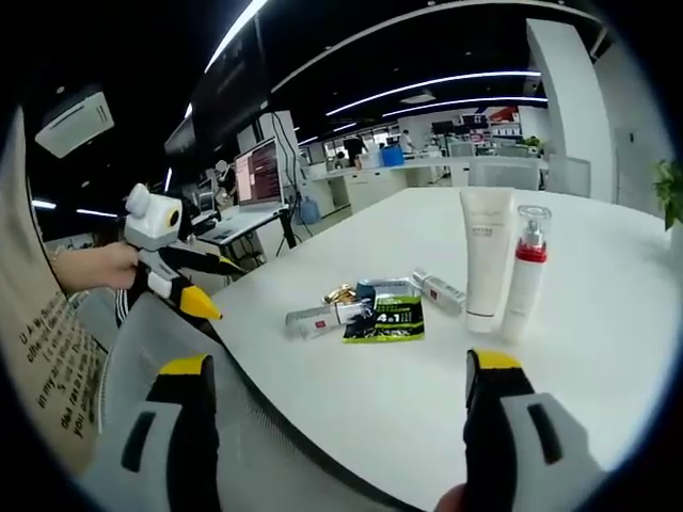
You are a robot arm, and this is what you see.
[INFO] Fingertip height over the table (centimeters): 13.3
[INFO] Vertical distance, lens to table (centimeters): 23.6
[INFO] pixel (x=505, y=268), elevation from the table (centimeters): 10.0
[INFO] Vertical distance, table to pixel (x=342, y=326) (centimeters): 0.0
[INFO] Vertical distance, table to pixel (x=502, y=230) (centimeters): 14.4
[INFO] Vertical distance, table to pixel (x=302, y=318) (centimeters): 3.2
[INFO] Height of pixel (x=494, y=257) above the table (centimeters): 11.5
